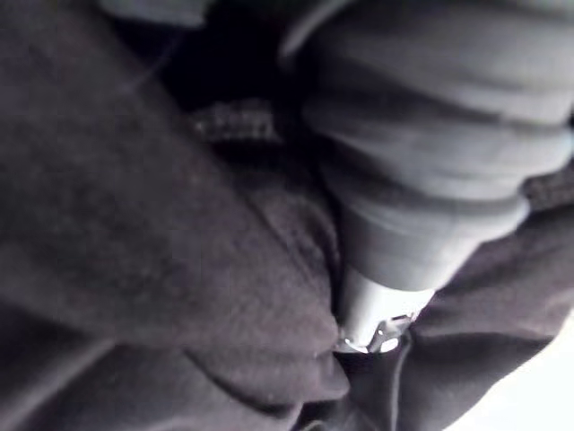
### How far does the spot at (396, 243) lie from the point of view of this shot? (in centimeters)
7 cm

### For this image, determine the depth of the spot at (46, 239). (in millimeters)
46 mm

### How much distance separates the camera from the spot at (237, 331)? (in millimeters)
65 mm

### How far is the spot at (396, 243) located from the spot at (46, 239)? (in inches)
3 in

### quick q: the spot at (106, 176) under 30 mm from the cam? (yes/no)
No

